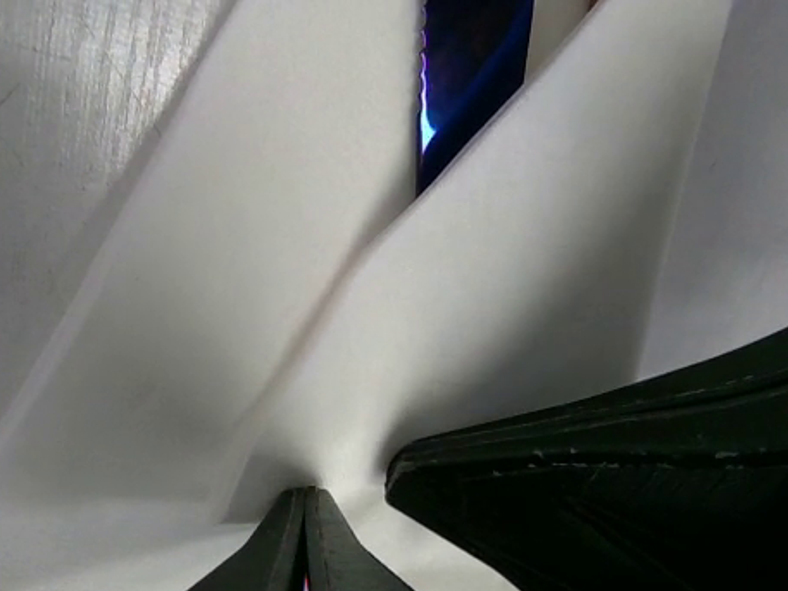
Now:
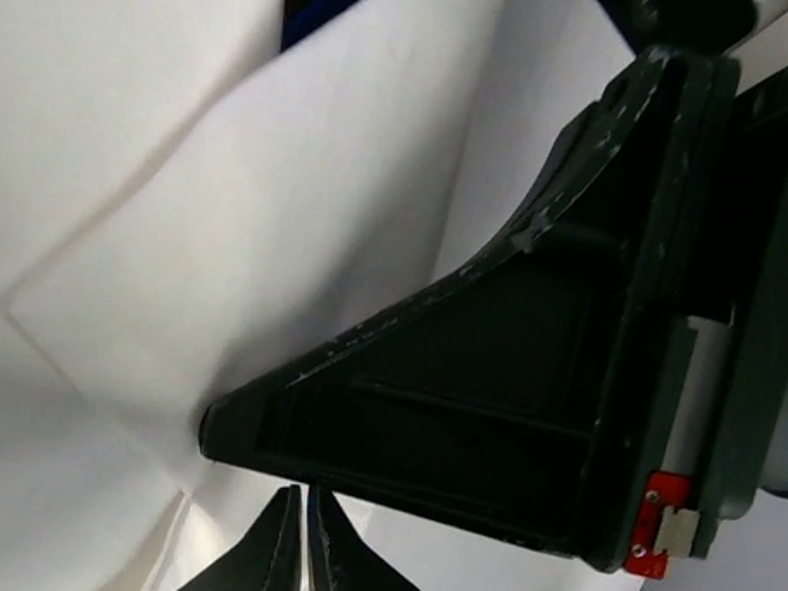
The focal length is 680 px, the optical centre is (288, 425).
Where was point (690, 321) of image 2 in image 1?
out of view
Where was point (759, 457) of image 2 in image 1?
moved
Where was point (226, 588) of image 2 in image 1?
on the gripper
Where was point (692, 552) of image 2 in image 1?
moved
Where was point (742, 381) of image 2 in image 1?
out of view
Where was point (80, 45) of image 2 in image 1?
[280, 249]
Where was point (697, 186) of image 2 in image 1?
out of view
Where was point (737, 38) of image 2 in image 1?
out of view
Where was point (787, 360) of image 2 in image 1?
out of view
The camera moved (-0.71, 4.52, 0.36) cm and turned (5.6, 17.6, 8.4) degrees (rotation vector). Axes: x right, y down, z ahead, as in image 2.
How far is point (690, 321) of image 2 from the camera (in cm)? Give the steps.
Same point in image 1: out of view, so can't triangulate
Depth by eye ≈ 12.5 cm
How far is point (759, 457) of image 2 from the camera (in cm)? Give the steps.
Same point in image 1: it moved, so can't triangulate
Depth by eye ≈ 12.3 cm
